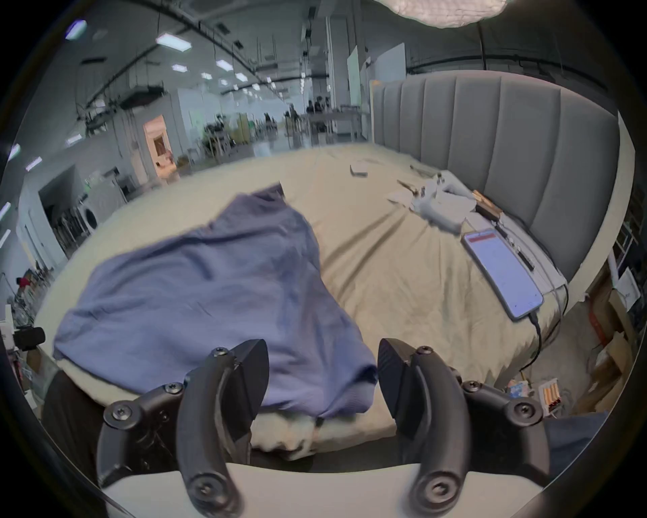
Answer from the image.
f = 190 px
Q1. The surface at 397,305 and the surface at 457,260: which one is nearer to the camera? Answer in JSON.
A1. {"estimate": "surface at 397,305"}

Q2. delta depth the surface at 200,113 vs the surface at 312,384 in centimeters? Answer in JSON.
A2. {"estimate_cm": 422.4}

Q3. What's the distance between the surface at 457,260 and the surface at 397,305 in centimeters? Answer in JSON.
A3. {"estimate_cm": 12.8}

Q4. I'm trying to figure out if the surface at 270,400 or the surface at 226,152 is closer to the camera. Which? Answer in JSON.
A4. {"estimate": "surface at 270,400"}

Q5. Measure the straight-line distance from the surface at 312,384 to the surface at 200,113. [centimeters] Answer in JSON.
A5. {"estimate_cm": 786.0}

